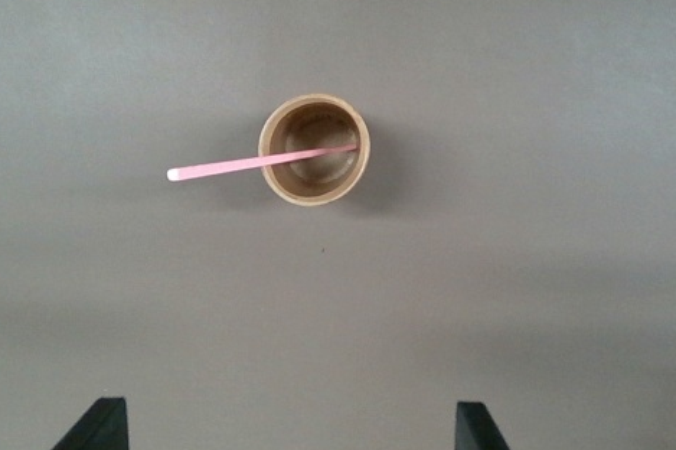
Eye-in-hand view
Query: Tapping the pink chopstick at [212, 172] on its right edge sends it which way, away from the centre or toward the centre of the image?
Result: Away from the centre.
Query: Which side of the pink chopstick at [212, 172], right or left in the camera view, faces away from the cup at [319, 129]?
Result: Left.
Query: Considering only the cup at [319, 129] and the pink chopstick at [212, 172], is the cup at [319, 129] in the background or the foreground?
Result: The background.
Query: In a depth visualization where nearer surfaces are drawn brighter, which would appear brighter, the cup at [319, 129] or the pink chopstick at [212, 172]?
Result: The pink chopstick.
